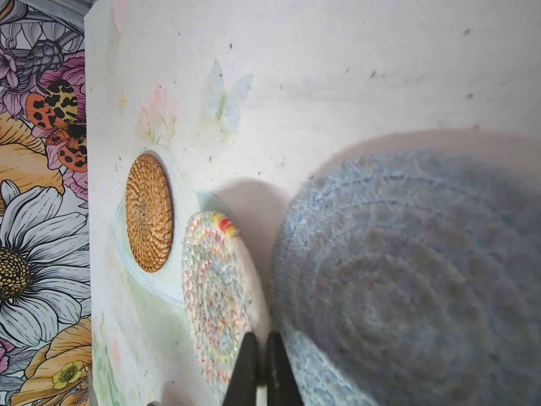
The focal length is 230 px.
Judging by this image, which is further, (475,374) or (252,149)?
(252,149)

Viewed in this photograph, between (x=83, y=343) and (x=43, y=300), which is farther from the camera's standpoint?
(x=83, y=343)

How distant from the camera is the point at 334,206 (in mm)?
90

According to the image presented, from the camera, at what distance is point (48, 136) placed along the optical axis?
408 millimetres

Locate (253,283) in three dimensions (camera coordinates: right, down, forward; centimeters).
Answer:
(-0.8, 3.3, 9.6)

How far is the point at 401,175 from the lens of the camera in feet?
0.253

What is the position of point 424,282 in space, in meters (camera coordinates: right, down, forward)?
(0.047, 0.023, 0.070)

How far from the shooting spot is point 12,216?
0.390m

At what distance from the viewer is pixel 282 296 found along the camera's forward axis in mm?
105

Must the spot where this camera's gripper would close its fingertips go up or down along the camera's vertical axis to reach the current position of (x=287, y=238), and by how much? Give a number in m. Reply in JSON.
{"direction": "up", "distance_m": 0.040}

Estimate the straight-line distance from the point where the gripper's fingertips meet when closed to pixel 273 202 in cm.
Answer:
6.0

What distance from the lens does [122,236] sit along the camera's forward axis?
0.931 feet

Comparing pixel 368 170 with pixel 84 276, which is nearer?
pixel 368 170

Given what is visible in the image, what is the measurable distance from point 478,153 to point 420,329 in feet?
0.166

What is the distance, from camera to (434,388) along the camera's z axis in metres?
0.068

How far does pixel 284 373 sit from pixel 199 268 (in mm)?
89

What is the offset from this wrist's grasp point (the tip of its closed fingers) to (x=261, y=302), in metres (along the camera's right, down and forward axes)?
(0.001, -0.016, 0.002)

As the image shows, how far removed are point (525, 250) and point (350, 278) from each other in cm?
4.5

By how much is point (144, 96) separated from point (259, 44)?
0.506 ft

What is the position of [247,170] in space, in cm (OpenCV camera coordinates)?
(-1.3, -1.7, 12.8)

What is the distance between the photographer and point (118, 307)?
31.5cm

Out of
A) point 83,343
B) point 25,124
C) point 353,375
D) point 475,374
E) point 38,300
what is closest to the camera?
point 475,374

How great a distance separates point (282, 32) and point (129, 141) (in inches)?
8.51

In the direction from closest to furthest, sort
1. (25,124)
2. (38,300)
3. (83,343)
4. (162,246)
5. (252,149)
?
1. (252,149)
2. (162,246)
3. (25,124)
4. (38,300)
5. (83,343)

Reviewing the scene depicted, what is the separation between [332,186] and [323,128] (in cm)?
2.3

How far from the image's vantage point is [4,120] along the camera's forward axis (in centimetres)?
36.6

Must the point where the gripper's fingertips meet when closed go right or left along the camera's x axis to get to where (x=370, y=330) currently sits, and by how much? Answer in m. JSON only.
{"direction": "right", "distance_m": 0.040}
